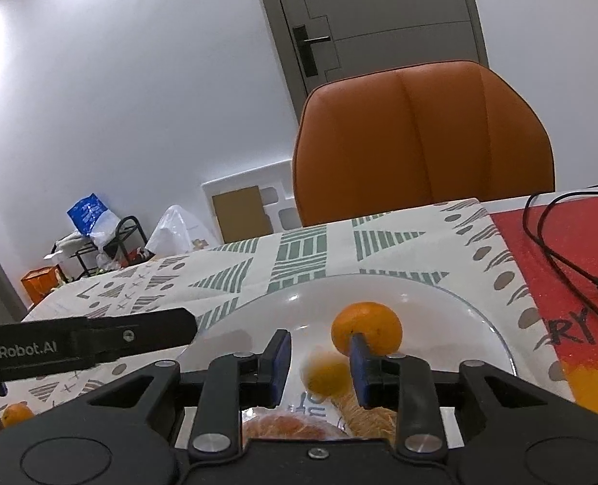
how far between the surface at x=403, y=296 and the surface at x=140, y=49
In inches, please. approximately 69.8 in
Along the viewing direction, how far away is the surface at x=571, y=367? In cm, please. approximately 16.7 cm
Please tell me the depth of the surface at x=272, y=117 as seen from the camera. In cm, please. approximately 155.1 cm
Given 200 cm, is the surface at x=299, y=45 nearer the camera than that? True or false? true
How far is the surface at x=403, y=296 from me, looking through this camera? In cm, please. approximately 22.5 cm
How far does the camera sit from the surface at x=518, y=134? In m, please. approximately 0.534 m
